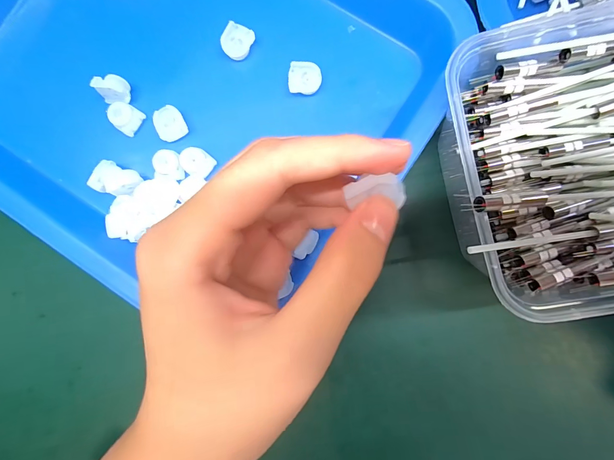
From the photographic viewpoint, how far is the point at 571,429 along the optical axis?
17.5 centimetres

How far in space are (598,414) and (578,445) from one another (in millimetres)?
20

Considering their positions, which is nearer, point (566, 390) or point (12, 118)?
point (566, 390)

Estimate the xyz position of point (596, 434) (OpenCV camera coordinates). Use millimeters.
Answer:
(158, 112, 174)

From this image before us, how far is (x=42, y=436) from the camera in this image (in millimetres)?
204

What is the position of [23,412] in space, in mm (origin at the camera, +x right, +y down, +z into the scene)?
(-173, 112, 195)

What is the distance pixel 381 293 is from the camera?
7.09 inches

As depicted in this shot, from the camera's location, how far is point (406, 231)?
17.7 cm

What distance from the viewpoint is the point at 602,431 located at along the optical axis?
0.174m

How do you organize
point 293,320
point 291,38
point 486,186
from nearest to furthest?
point 293,320 → point 486,186 → point 291,38

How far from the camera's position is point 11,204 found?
171 mm

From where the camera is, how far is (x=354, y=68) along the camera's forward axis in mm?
191

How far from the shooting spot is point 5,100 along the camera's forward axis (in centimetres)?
21.5

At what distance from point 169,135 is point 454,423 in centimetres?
22.9

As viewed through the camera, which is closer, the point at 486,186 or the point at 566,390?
the point at 486,186

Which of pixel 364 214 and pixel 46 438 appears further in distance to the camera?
pixel 46 438

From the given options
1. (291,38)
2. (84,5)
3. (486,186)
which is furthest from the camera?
(84,5)

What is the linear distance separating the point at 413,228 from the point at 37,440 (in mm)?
267

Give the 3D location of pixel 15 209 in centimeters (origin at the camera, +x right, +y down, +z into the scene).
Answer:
(-15.5, -1.1, 17.0)

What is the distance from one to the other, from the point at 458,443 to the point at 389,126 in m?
0.179

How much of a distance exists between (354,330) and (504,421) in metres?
0.093

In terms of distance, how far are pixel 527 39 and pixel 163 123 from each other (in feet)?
0.626

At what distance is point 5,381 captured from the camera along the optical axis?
192mm
